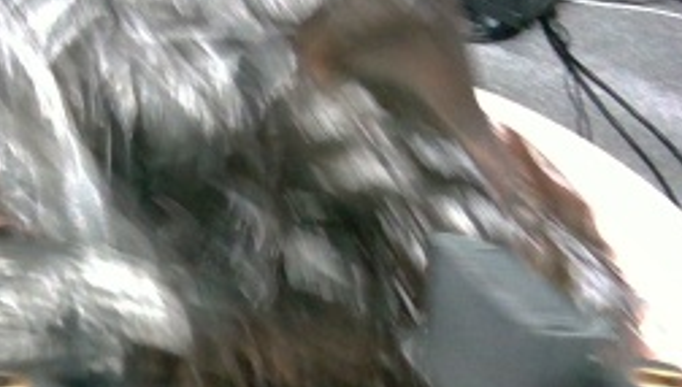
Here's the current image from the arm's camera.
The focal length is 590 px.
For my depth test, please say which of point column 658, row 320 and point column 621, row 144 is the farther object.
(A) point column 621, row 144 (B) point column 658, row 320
(A)
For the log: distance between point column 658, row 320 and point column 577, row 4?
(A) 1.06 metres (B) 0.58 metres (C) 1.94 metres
(C)
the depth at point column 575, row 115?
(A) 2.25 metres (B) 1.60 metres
(B)
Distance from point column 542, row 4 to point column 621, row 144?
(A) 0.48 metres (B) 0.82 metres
(A)
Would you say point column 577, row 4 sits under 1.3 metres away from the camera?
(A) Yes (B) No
(B)
